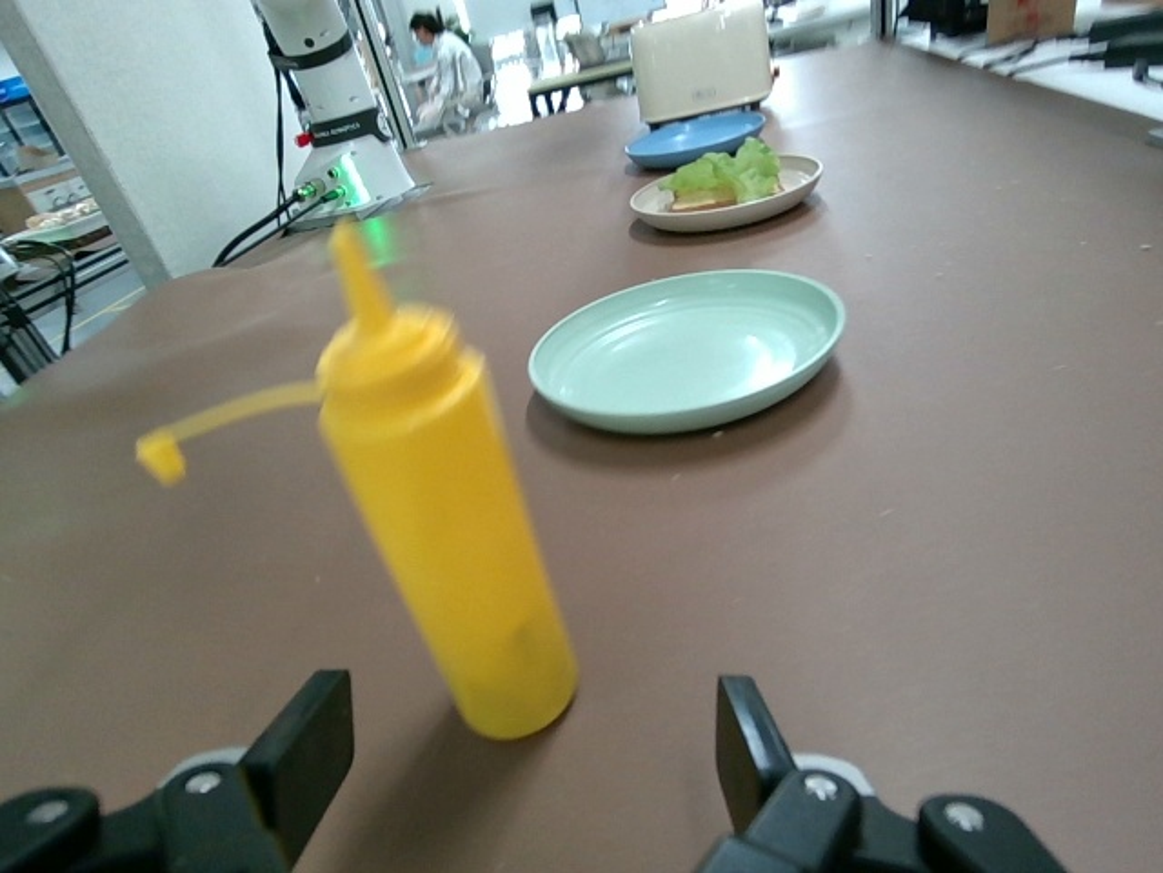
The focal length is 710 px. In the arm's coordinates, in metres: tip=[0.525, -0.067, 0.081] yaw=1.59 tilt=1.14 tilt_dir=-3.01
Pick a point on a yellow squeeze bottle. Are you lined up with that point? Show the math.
Yellow squeeze bottle: at (409, 426)
Spot straight below the gripper: (616, 865)
Error right in the picture ≈ -0.018 m
Error up in the picture ≈ 0.039 m
Picture right, in the arm's axes = (cos(yaw), sin(yaw)) = (cos(1.59), sin(1.59)) = (-0.019, 1.000)
Picture up, in the arm's axes = (-sin(yaw), cos(yaw)) = (-1.000, -0.019)
Move = error right × picture right + error up × picture up = -0.018 × (-0.019, 1.000) + 0.039 × (-1.000, -0.019) = (-0.039, -0.019) m
New position = tip + move = (0.525, -0.067) + (-0.039, -0.019) = (0.486, -0.086) m
Length of the move = √((-0.039)² + (-0.019)²) = 0.043 m
Lined up (within 0.02 m)? 0.043 ≥ 0.02, so no
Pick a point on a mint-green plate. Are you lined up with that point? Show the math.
Mint-green plate: at (696, 350)
Spot straight below the gripper: (616, 865)
Error right in the picture ≈ 0.070 m
Error up in the picture ≈ 0.315 m
Picture right, in the arm's axes = (cos(yaw), sin(yaw)) = (cos(1.59), sin(1.59)) = (-0.019, 1.000)
Picture up, in the arm's axes = (-sin(yaw), cos(yaw)) = (-1.000, -0.019)
Move = error right × picture right + error up × picture up = 0.070 × (-0.019, 1.000) + 0.315 × (-1.000, -0.019) = (-0.316, 0.064) m
New position = tip + move = (0.525, -0.067) + (-0.316, 0.064) = (0.209, -0.003) m
Length of the move = √((-0.316)² + 0.064²) = 0.322 m
Lined up (within 0.02 m)? 0.322 ≥ 0.02, so no
